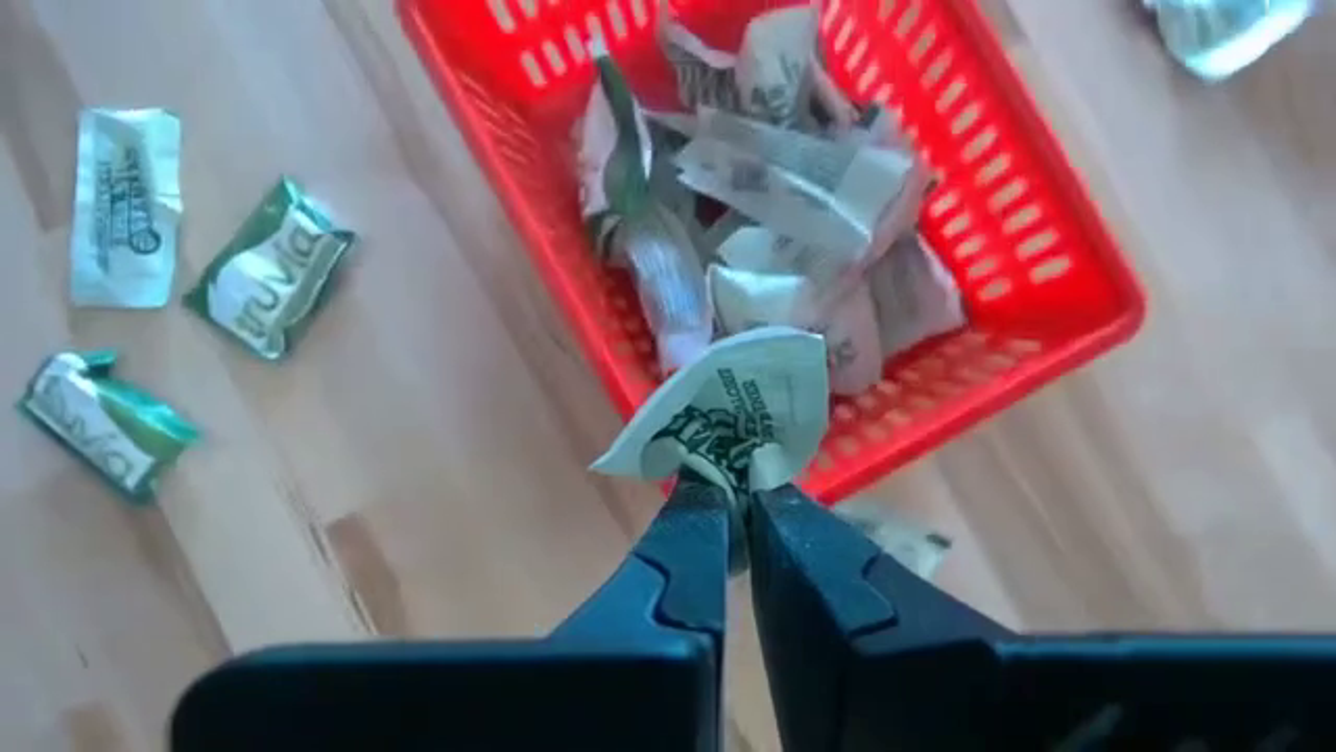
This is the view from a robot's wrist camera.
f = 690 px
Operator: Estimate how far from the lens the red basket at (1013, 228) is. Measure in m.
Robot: 0.170 m
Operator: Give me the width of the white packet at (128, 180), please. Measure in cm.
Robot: 3.4 cm
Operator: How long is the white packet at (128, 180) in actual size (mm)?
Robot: 62 mm
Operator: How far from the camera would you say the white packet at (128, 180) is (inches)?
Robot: 8.4 in
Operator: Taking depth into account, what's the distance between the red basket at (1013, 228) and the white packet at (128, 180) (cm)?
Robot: 26.1 cm
